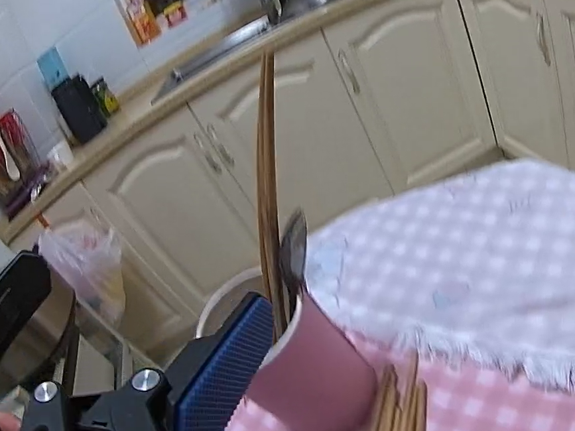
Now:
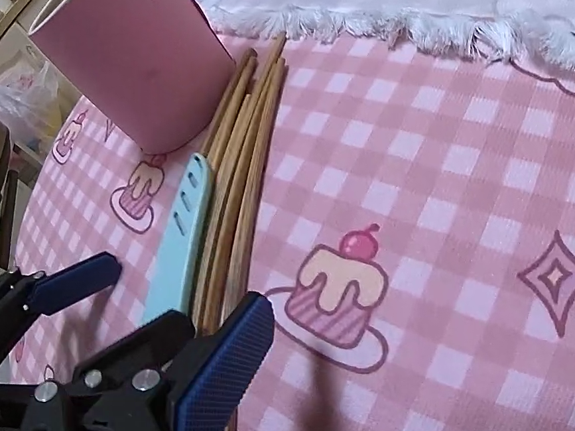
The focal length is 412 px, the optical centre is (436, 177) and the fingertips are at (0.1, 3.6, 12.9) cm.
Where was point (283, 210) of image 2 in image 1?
out of view
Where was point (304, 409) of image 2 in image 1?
out of view
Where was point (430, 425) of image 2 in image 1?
out of view
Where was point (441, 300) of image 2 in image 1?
out of view
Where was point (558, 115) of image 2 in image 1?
out of view
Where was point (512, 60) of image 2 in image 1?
out of view
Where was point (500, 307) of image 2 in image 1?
out of view
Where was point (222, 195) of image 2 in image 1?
out of view
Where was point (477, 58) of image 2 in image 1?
[573, 391]
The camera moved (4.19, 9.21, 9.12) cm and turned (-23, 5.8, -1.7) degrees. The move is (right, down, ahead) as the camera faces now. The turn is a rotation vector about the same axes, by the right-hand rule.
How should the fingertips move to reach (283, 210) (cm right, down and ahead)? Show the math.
Same point in image 1: out of view, so can't triangulate
Depth ≈ 16.4 cm
Right of the camera ≈ -6.4 cm
Down from the camera ≈ 1.4 cm
Offset = (right, down, depth) - fingertips = (-6.4, 1.4, 16.4) - (0.1, 3.6, 12.9) = (-6.5, -2.2, 3.5) cm
Between the fingers? no
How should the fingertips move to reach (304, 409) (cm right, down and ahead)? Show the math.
Same point in image 1: out of view, so can't triangulate
Depth ≈ 12.2 cm
Right of the camera ≈ -4.6 cm
Down from the camera ≈ 8.1 cm
Offset = (right, down, depth) - fingertips = (-4.6, 8.1, 12.2) - (0.1, 3.6, 12.9) = (-4.7, 4.5, -0.7) cm
Between the fingers? no
